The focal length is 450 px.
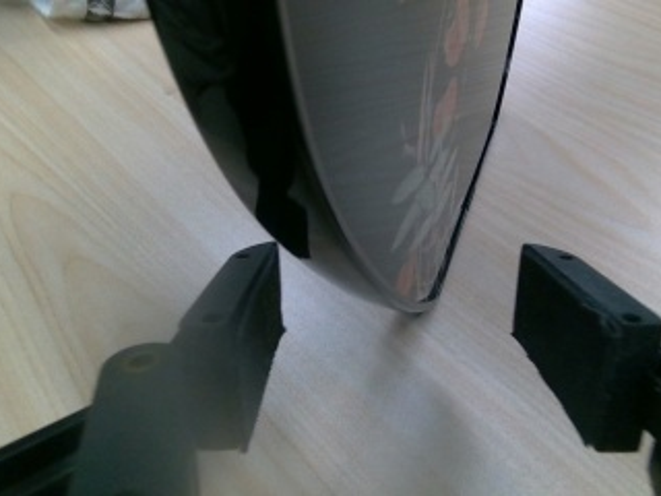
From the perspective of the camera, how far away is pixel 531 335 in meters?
0.095

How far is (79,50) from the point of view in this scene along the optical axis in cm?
24.4

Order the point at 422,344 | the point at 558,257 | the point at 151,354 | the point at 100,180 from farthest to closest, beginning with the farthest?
1. the point at 100,180
2. the point at 422,344
3. the point at 558,257
4. the point at 151,354

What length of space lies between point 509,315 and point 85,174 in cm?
17.4

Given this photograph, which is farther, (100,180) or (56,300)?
(100,180)

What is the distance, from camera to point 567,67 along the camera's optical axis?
241 millimetres

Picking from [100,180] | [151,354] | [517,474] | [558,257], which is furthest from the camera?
[100,180]

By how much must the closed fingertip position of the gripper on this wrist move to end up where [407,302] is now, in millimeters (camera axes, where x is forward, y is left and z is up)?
(1, -4, -7)

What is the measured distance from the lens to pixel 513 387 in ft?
0.445

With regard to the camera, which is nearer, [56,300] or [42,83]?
[56,300]

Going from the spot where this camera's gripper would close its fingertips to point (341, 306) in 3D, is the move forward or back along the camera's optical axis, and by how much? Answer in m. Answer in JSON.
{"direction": "forward", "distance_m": 0.041}

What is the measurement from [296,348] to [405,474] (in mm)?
49

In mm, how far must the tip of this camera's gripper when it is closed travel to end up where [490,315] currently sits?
57

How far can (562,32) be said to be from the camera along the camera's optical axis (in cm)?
26.3

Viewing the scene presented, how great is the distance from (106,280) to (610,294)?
0.152m

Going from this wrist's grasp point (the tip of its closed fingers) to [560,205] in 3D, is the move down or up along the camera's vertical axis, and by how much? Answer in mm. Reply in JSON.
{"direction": "up", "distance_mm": 24}

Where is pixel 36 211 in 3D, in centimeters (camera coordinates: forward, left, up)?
(17.7, 11.2, 1.4)

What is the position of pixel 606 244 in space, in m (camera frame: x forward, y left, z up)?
(0.168, -0.108, 0.001)

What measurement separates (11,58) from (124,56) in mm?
56

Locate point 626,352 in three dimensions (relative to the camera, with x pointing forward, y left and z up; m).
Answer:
(0.067, -0.046, -0.016)

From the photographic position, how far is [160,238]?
6.69 inches

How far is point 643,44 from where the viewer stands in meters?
0.256

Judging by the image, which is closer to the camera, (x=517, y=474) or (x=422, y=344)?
(x=517, y=474)

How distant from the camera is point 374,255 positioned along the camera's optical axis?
8.3 cm

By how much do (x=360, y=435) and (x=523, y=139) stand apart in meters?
0.153

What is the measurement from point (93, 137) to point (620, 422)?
215 mm

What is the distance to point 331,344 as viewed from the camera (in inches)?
5.70
